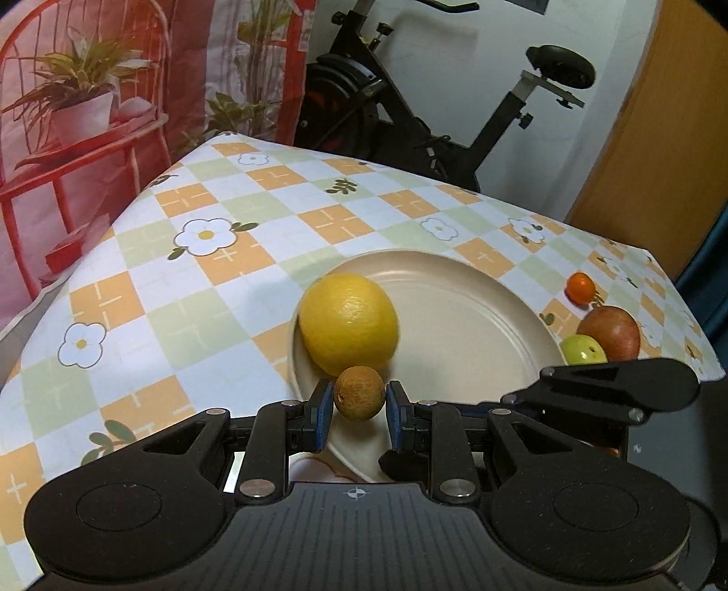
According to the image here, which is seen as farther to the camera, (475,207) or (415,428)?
(475,207)

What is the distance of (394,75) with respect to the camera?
3.632ft

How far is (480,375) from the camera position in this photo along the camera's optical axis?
21.9 centimetres

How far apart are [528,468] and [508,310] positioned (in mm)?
211

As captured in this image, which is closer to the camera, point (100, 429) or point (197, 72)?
point (100, 429)

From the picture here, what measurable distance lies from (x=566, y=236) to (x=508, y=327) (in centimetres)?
29.9

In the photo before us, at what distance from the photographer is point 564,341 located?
22.7 centimetres

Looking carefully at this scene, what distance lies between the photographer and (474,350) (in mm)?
233

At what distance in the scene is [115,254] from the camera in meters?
0.230

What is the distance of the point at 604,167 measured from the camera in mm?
508

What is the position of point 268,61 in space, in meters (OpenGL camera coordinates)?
(-0.245, 0.680, -0.738)

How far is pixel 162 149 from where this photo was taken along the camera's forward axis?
635 millimetres

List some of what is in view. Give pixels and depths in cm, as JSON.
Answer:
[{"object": "lemon", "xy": [349, 329], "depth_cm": 16.6}, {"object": "plate", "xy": [478, 318], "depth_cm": 25.4}, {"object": "brown fruit", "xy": [359, 393], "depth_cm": 14.9}, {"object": "cloth", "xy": [181, 282], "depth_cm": 22.6}]

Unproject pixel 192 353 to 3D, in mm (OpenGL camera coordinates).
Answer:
(-101, -29, -191)

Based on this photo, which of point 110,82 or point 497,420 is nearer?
point 497,420

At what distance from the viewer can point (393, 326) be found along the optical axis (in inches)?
7.03

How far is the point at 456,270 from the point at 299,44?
945 mm

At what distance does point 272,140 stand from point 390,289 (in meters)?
0.914
